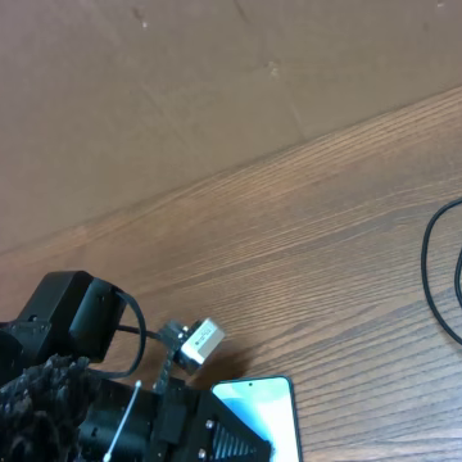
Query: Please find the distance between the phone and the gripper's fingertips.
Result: 327 mm.
